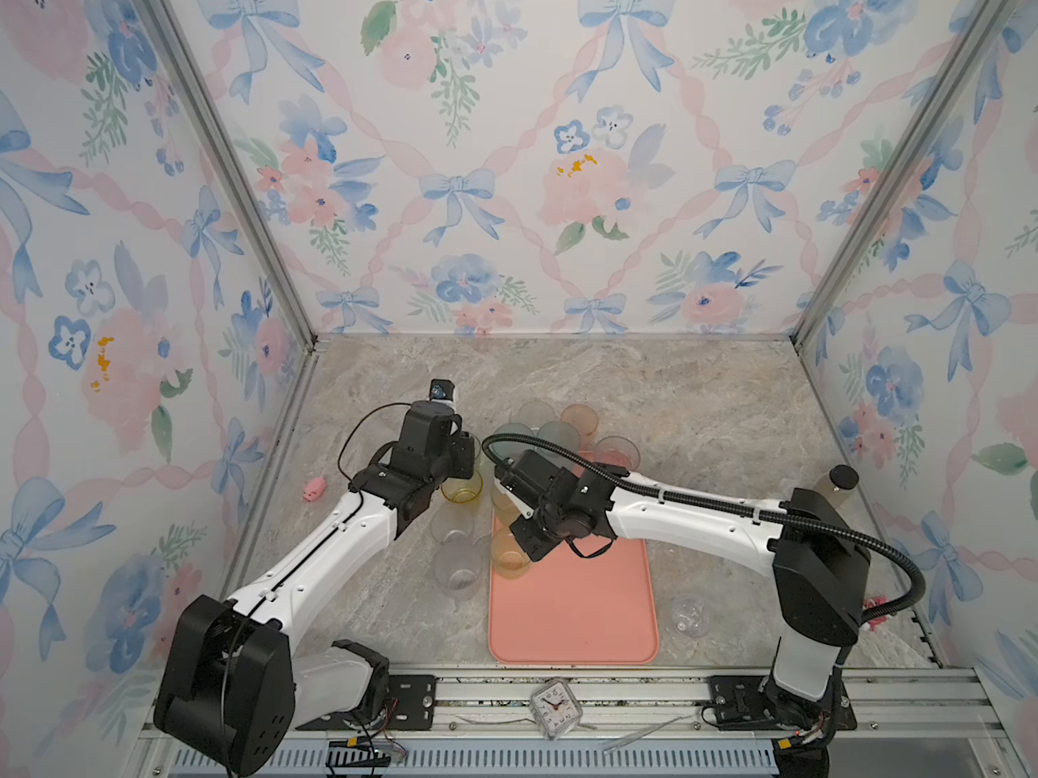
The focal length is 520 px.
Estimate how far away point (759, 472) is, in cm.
101.5
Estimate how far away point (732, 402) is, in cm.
113.4
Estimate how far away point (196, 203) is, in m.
0.88
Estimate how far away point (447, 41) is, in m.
0.81
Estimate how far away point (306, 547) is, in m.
0.50
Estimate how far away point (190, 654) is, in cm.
41.7
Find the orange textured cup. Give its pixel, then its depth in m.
(580, 416), 1.037 m
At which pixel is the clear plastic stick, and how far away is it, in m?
(678, 719), 0.747 m
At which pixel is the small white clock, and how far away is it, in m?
(556, 705), 0.736 m
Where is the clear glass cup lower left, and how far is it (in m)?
(458, 567), 0.886 m
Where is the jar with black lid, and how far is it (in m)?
(844, 476), 0.898 m
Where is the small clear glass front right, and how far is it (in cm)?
(691, 618), 82.2 cm
